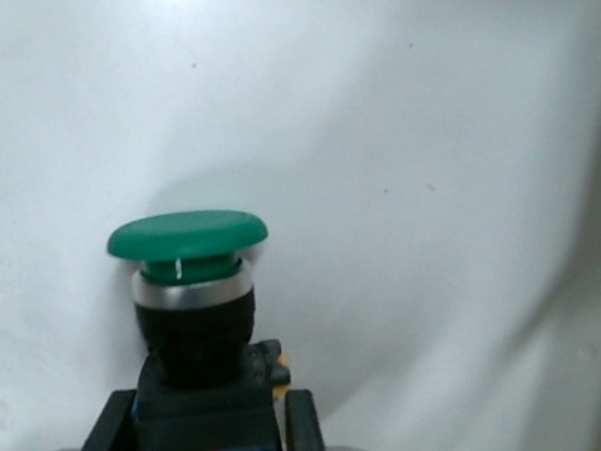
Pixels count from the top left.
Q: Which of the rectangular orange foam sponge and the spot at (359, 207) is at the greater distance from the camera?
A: I can't find the rectangular orange foam sponge in this picture.
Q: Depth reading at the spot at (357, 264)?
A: Approximately 20 cm.
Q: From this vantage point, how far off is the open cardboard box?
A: This photo doesn't show any open cardboard box.
